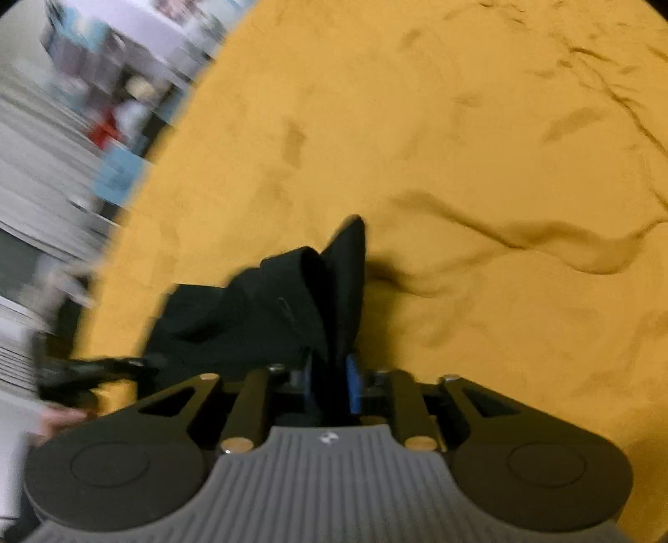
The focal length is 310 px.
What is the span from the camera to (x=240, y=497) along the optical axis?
0.145ft

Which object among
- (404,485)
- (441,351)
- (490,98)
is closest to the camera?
(404,485)

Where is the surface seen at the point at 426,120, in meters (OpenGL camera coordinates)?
(0.092, 0.157, -0.267)

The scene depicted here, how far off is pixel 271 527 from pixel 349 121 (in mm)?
388

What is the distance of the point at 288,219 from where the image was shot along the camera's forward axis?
350mm

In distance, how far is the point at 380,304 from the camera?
234 mm

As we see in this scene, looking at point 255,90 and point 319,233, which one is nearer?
point 319,233

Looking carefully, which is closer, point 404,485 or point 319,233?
point 404,485

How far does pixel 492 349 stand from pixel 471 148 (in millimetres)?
161

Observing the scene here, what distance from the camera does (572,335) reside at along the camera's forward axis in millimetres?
138

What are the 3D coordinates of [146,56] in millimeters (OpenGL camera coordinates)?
(-1372, 1667, -1562)

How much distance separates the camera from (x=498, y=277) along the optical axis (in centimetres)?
18.1

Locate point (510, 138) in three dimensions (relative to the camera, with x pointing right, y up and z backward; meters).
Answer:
(0.143, 0.114, -0.203)

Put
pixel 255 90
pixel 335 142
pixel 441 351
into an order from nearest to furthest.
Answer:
pixel 441 351 < pixel 335 142 < pixel 255 90

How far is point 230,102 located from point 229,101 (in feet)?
0.054

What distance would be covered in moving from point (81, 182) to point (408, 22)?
3083mm

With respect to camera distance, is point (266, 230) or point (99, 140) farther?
point (99, 140)

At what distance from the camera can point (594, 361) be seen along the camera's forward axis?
0.126 metres

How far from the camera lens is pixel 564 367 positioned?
0.135 metres

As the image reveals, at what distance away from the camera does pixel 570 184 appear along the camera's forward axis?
0.162 m

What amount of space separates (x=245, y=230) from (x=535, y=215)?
0.343 metres

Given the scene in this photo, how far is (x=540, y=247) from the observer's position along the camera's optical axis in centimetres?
16.7

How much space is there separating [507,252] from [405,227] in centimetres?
8.7
